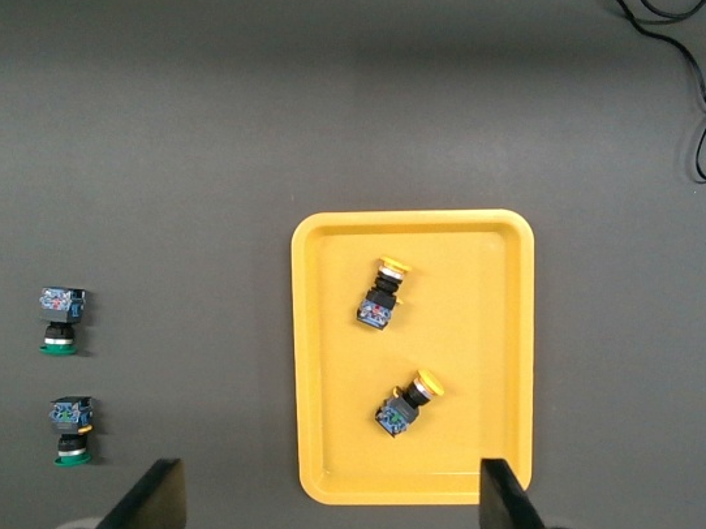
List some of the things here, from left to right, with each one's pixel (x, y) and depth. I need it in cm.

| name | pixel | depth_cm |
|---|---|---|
| small toy figure | [63, 308] | 57.9 |
| small toy figure | [70, 417] | 59.0 |
| small toy figure | [375, 310] | 55.6 |
| small toy figure | [397, 412] | 56.8 |
| yellow tray | [466, 315] | 58.3 |

